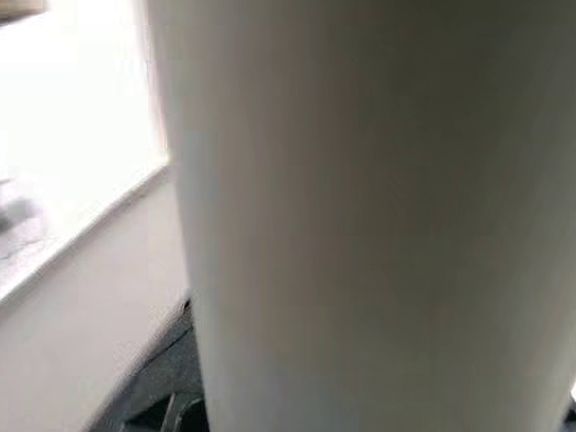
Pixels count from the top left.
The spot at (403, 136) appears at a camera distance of 39mm.
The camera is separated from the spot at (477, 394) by 50mm.
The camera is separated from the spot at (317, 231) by 44mm.
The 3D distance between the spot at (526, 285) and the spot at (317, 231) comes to 22mm.
